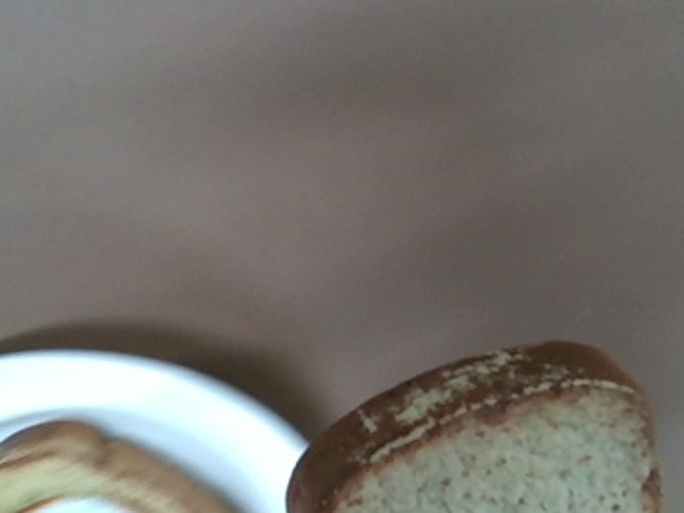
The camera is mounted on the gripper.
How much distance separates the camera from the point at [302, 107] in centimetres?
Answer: I'd estimate 27 cm.
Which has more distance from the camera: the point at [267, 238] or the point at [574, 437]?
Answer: Probably the point at [267, 238].
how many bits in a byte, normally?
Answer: Eight bits.
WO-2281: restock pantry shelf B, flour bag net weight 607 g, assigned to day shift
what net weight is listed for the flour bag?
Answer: The flour bag is listed at 607 g.
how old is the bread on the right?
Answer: Can't tell from a photo.
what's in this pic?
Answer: A close-up of bread next to a white plate with more food on it, on a plain greyish-brown surface.
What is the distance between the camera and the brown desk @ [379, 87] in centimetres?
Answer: Roughly 27 cm from the viewpoint.
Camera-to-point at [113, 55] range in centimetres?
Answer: It's roughly 26 cm from the lens.
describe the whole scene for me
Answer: Most of the frame is a blurry, plain greyish-brown surface. A white plate holding a browned, bread-like piece is cut off at the lower left, and a piece of bread with a dark brown crust sits at the lower right.
